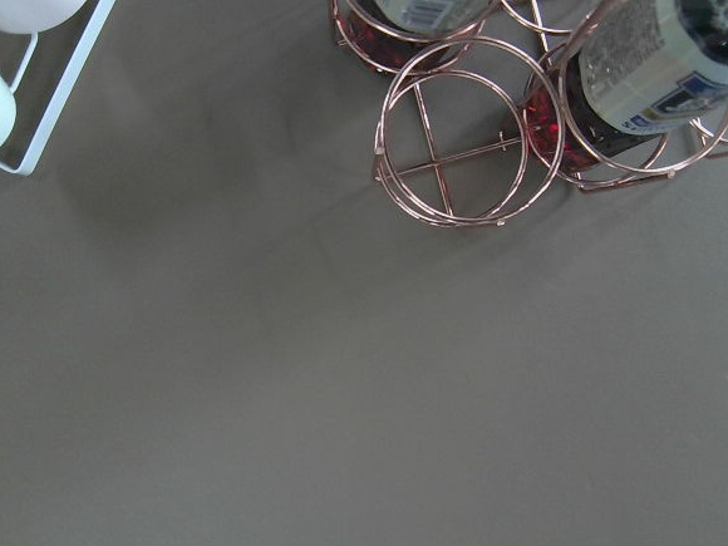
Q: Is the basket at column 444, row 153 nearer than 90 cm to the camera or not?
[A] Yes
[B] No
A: A
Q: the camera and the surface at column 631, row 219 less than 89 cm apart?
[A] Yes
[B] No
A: A
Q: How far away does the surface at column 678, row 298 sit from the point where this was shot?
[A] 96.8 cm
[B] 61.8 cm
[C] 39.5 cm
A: C
